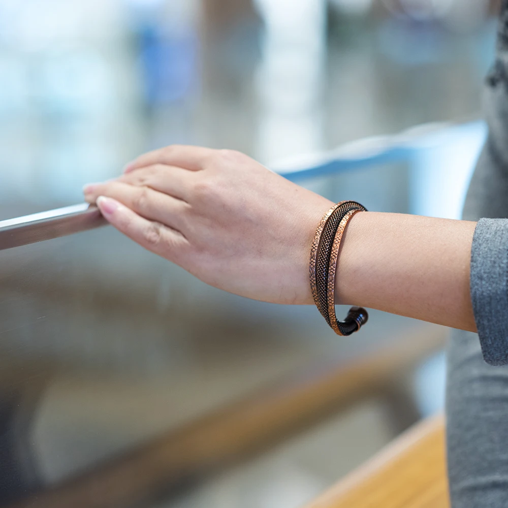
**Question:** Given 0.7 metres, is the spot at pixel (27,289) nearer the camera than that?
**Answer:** Yep.

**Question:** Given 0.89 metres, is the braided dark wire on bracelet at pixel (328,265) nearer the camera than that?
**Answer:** Yep.

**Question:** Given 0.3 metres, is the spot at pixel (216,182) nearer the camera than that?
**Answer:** Nope.

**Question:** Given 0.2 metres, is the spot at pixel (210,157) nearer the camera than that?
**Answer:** Nope.

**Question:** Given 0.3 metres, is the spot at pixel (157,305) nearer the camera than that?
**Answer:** Nope.

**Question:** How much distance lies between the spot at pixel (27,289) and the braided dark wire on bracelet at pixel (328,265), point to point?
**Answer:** It's about 17.4 centimetres.

